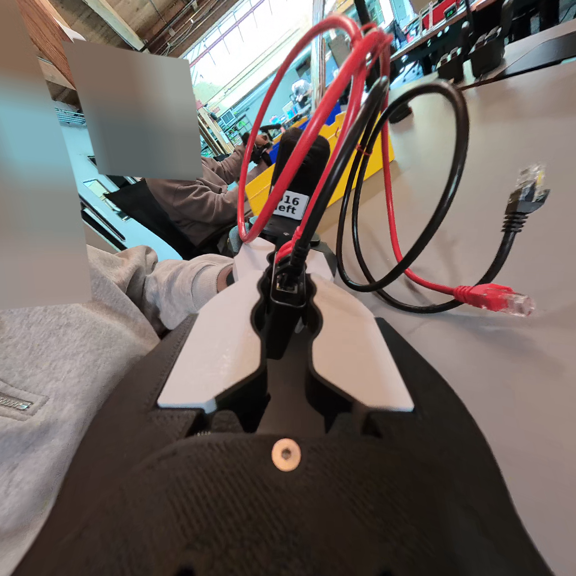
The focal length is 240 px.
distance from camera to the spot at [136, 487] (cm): 4.5
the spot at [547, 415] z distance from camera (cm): 11.7
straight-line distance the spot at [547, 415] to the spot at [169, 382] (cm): 17.1
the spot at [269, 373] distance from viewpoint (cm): 24.5
